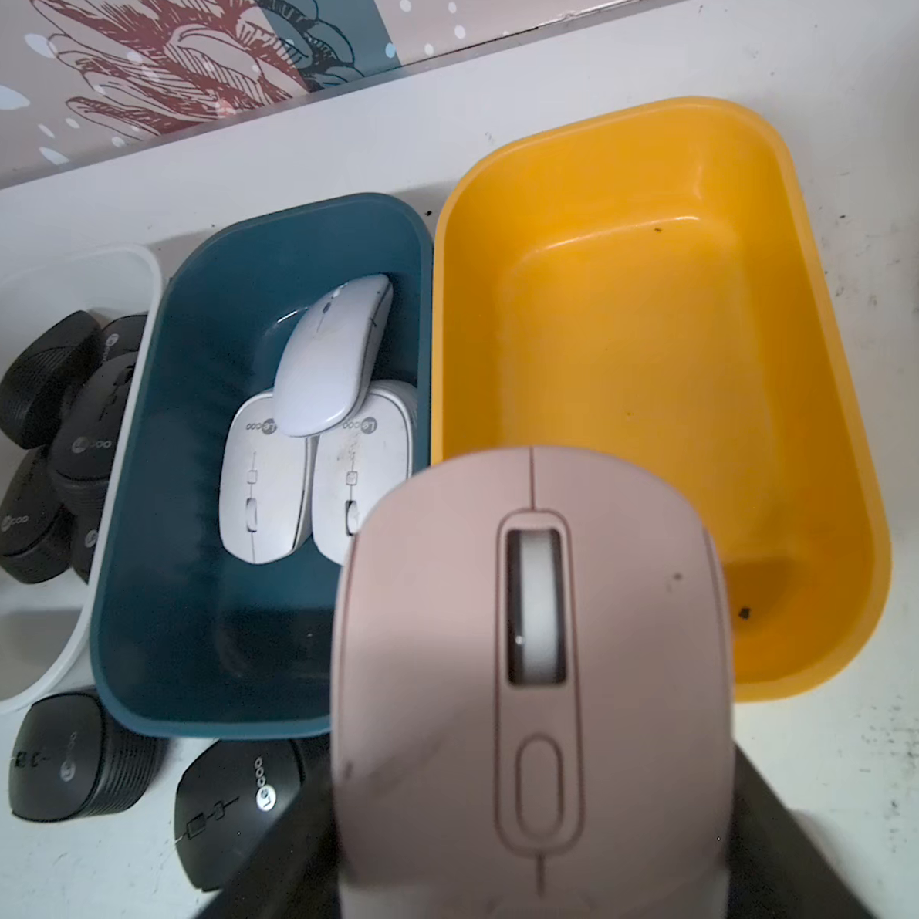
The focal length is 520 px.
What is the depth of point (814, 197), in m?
0.285
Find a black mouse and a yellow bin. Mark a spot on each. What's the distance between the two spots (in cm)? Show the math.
Black mouse: at (79, 457), depth ≈ 27.8 cm
Yellow bin: at (635, 332), depth ≈ 28.4 cm
Difference across the image ≈ 30.6 cm
Depth difference = 28.4 - 27.8 = 0.6 cm
Distance = sqrt(difference across the image^2 + depth difference^2) = sqrt(30.6^2 + 0.6^2) = 30.6 cm
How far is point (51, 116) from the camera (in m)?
0.475
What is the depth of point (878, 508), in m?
0.175
